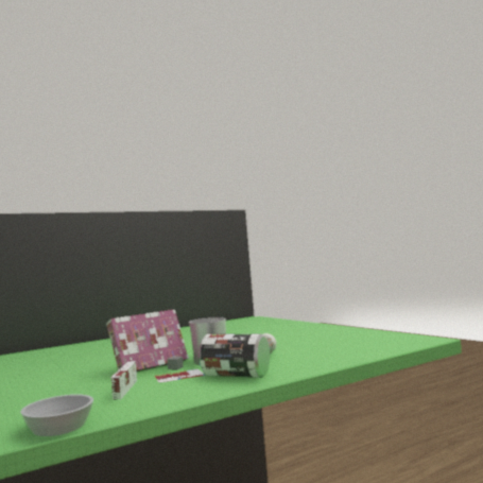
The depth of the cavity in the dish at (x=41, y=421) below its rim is 25 millimetres.
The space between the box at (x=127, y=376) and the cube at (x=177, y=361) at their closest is 85 millimetres.
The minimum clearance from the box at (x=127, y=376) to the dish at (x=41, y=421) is 67 millimetres.
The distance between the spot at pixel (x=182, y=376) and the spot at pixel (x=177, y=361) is 57 millimetres.
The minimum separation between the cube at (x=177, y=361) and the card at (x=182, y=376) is 16 millimetres.
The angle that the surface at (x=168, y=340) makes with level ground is 66°.
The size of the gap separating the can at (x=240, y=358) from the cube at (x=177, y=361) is 77 millimetres.
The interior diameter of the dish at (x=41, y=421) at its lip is 84 millimetres.
